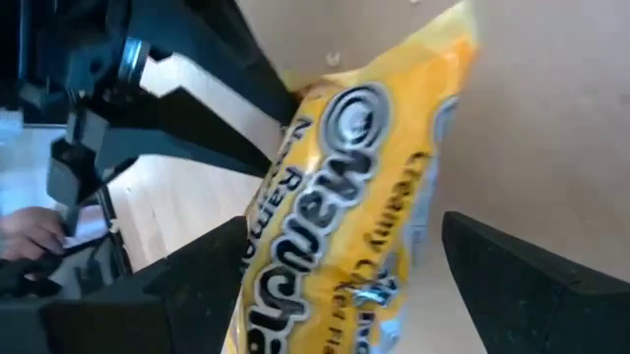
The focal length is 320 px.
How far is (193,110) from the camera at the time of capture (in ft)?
0.539

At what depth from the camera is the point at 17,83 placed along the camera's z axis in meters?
0.123

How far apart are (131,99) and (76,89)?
24 millimetres

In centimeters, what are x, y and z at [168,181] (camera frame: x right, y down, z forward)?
(-12.1, 0.3, 26.6)

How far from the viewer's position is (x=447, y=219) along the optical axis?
0.102 metres

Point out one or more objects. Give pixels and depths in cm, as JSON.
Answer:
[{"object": "packet", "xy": [355, 187], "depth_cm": 9.2}]

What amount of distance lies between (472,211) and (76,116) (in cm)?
16.8

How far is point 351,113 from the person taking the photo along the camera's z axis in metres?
0.095

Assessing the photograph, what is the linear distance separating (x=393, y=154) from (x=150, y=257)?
0.962 feet

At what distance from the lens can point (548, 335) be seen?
0.211ft

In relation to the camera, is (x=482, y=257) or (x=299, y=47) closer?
(x=482, y=257)

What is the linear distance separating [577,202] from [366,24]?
4.06 inches

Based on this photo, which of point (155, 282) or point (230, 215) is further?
point (230, 215)

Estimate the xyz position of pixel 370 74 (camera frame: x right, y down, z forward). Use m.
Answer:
(0.017, -0.031, 0.096)

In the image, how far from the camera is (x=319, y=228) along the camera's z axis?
94 mm

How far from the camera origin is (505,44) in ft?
0.352

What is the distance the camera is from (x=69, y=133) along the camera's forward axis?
14.3cm

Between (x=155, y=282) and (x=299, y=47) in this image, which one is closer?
(x=155, y=282)
